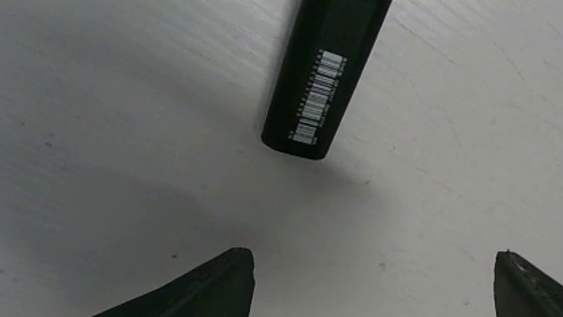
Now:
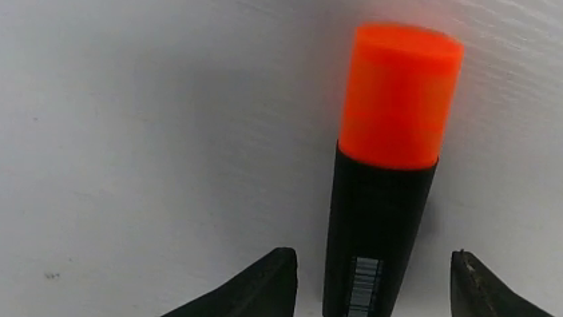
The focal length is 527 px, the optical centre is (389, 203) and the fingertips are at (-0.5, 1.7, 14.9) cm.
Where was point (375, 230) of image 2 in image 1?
[347, 18]
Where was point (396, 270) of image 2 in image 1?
[352, 77]
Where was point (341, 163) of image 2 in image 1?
out of view
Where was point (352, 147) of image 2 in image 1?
out of view
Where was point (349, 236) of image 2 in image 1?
[320, 22]
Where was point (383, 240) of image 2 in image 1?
[351, 32]
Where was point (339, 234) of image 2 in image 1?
[309, 24]
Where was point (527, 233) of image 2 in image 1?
[450, 69]
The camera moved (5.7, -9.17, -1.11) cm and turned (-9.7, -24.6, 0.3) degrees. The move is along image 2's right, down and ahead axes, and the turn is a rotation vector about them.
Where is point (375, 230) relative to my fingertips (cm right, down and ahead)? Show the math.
Same point in image 1: (347, 18)
Lens distortion: small
Without the rotation = (347, 18) rotated by (9.7, 24.6, -0.3) degrees = (587, -107)
Parallax in y = -107 − 230 = -337 px
Pixels from centre = -107 − 203 = -310 px
Depth = (focal length × move down − pixels from centre × move ahead) ÷ parallax = (527 × (-9.17) − (-310) × (-1.11)) ÷ (-337) = (-4832.59 − 344.1) ÷ (-337) = -5176.69 ÷ (-337) = 15.4 cm
Right of the camera = (x − centre x) × depth ÷ focal length = (375 − 389) × 15.4 ÷ 527 = -0.4 cm
Down from the camera = (y − centre y) × depth ÷ focal length = (230 − 203) × 15.4 ÷ 527 = 0.8 cm
From the fingertips = (right, down, depth) − fingertips = (-0.4, 0.8, 15.4) − (-0.5, 1.7, 14.9) = (0.1, -0.9, 0.5) cm
Between the fingers? maybe
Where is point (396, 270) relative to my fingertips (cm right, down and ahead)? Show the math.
Same point in image 1: (352, 77)
Lens distortion: small
Without the rotation = (352, 77) rotated by (9.7, 24.6, -0.3) degrees = (591, -36)
Parallax in y = -36 − 270 = -306 px
Pixels from centre = -36 − 203 = -239 px
Depth = (focal length × move down − pixels from centre × move ahead) ÷ parallax = (527 × (-9.17) − (-239) × (-1.11)) ÷ (-306) = (-4832.59 − 265.29) ÷ (-306) = -5097.88 ÷ (-306) = 16.7 cm
Right of the camera = (x − centre x) × depth ÷ focal length = (396 − 389) × 16.7 ÷ 527 = 0.2 cm
Down from the camera = (y − centre y) × depth ÷ focal length = (270 − 203) × 16.7 ÷ 527 = 2.1 cm
From the fingertips = (right, down, depth) − fingertips = (0.2, 2.1, 16.7) − (-0.5, 1.7, 14.9) = (0.7, 0.4, 1.8) cm
Between the fingers? maybe
